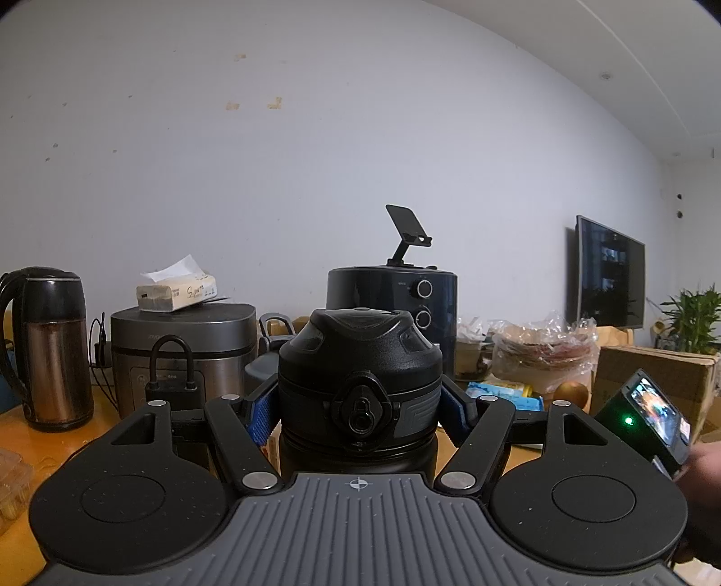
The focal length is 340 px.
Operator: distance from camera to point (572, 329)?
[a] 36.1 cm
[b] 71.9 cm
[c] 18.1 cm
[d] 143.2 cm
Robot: b
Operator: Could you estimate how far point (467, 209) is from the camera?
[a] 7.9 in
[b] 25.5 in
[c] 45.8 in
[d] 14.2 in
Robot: c
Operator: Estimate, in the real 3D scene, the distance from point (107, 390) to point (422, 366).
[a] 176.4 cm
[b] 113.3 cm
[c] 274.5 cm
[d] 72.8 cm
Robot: d
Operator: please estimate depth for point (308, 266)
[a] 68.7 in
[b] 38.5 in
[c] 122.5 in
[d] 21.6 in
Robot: b
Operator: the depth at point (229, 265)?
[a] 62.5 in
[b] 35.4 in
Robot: b
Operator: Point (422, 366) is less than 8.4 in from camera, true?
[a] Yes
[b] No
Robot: a
